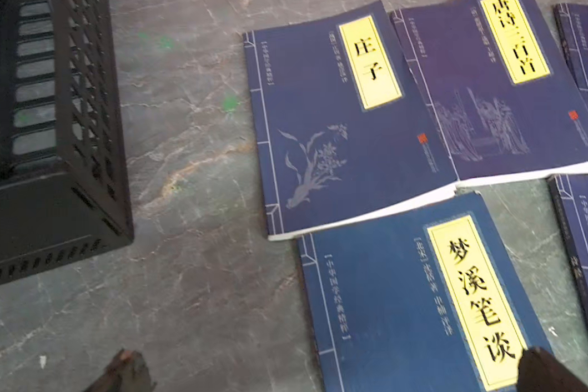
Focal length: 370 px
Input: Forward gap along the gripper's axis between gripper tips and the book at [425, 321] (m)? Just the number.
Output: 0.097
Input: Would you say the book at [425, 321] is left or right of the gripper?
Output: right
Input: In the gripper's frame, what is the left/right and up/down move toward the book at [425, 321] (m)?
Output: right by 0.055, down by 0.098
